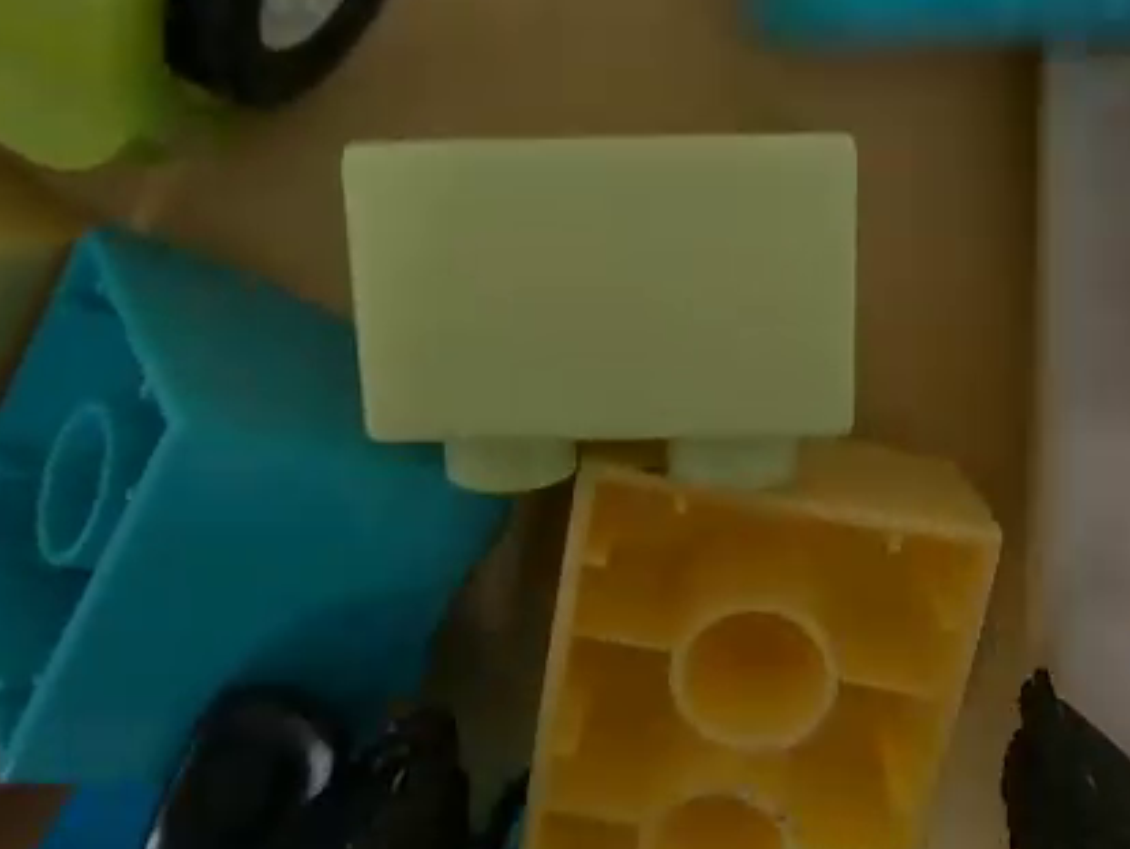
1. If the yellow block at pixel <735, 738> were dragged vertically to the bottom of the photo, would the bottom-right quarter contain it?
Yes
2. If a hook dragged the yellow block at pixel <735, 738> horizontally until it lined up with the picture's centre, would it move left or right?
Left
